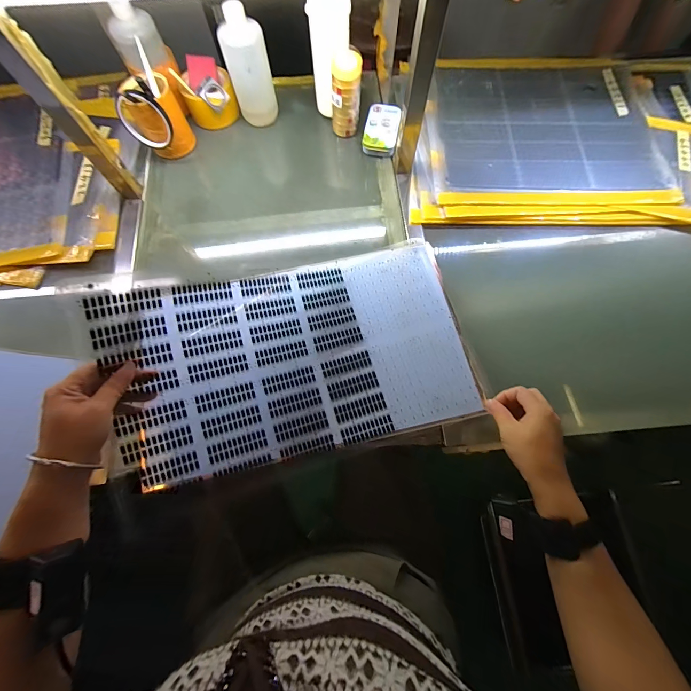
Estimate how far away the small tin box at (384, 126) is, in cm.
61.5
